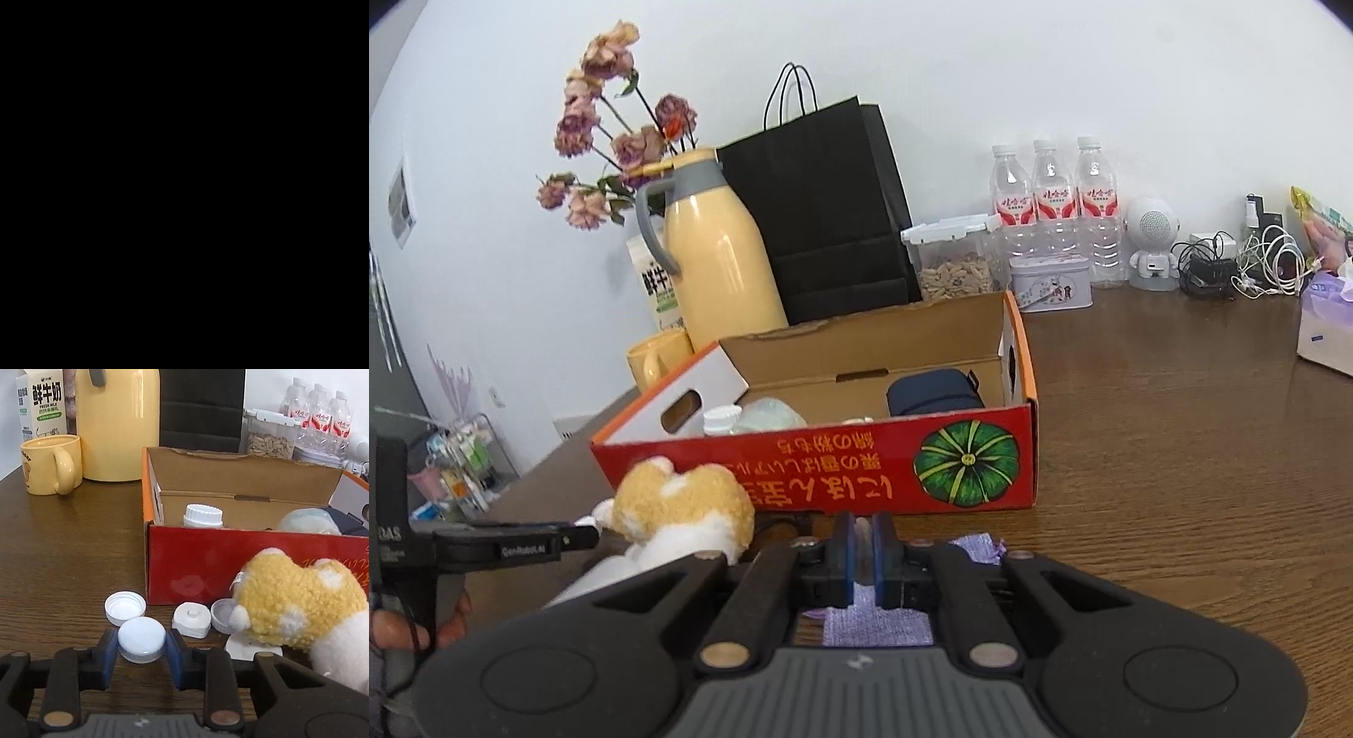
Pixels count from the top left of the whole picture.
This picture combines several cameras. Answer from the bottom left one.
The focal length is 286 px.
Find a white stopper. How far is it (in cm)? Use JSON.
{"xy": [192, 618], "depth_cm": 19.6}
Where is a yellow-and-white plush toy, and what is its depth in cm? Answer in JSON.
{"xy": [309, 616], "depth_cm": 14.6}
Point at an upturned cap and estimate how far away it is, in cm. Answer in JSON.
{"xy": [126, 607], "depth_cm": 20.5}
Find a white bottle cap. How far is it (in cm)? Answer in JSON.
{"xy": [142, 639], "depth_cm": 13.8}
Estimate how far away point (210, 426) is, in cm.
50.5
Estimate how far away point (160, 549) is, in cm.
18.5
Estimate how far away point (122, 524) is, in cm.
32.9
